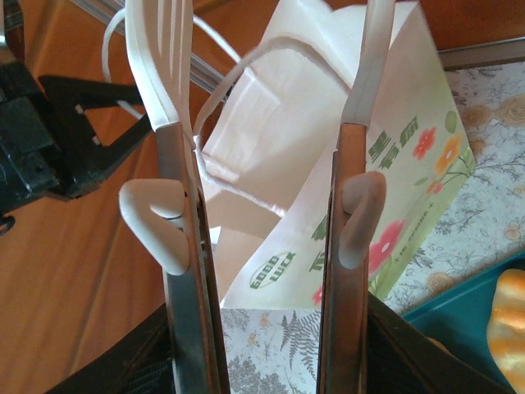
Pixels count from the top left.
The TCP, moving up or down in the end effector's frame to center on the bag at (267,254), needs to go 4.8 centimetres down.
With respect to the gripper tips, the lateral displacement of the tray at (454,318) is 20.0 centimetres right.
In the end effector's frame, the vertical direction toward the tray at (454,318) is down.
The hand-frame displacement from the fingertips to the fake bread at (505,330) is 21.3 centimetres right, 15.8 centimetres down and 12.8 centimetres forward.
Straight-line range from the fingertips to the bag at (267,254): 10.4 centimetres.
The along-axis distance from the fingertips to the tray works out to 17.2 centimetres.
